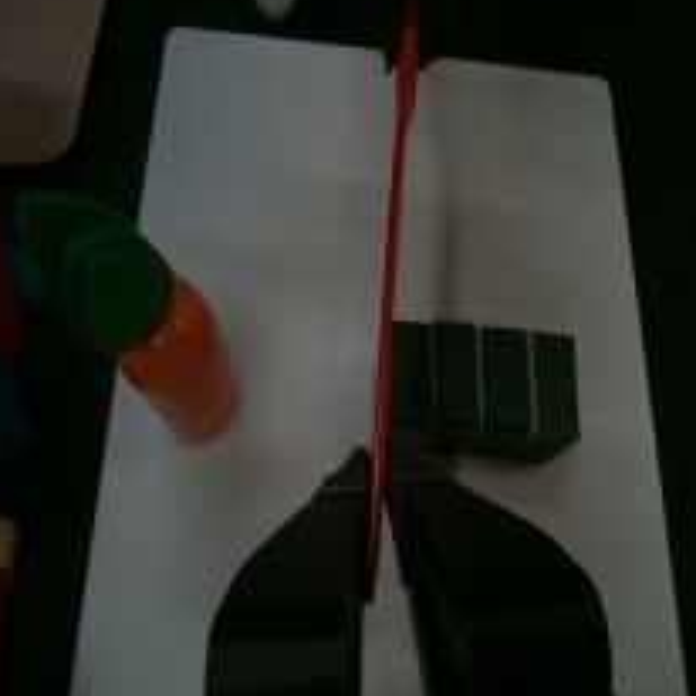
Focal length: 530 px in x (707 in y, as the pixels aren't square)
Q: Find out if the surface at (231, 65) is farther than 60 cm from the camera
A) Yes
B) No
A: B
